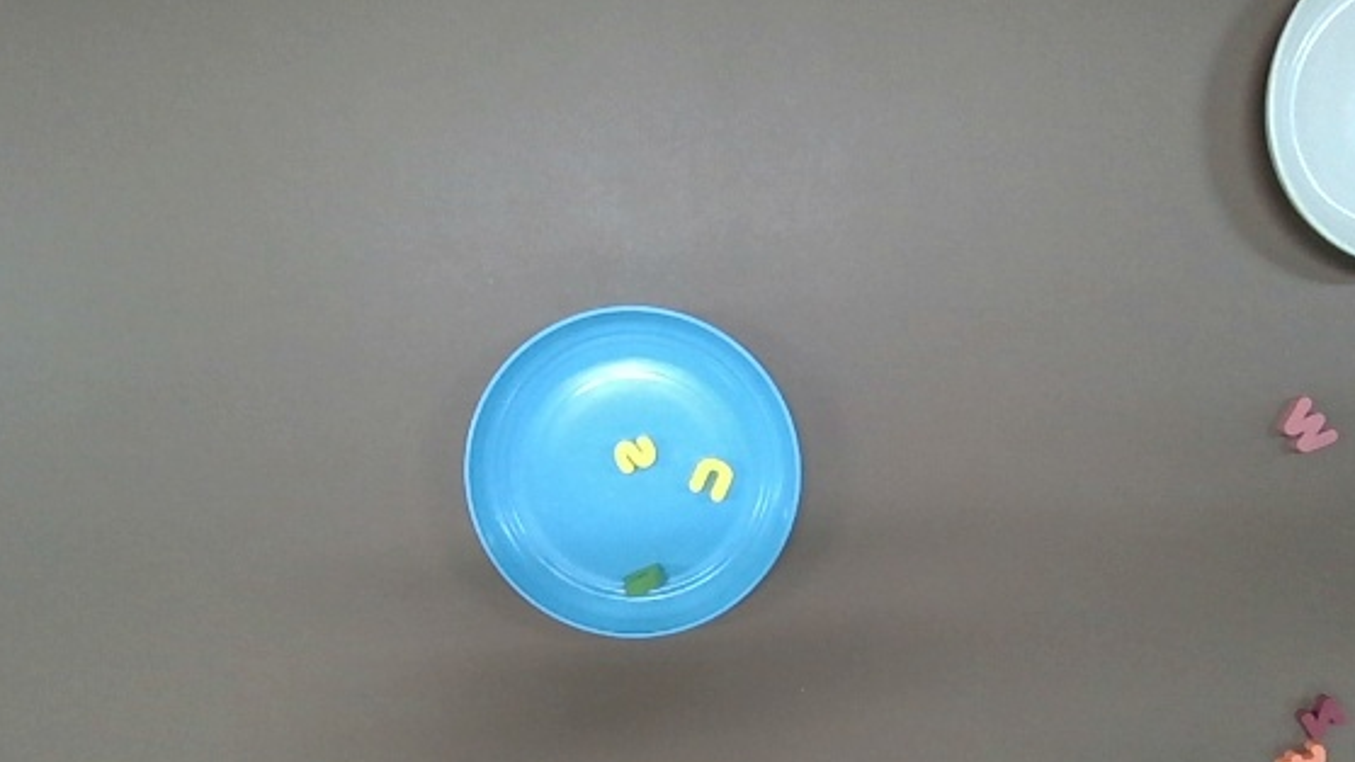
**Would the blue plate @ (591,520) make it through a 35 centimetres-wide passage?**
yes

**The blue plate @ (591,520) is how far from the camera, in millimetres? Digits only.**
575

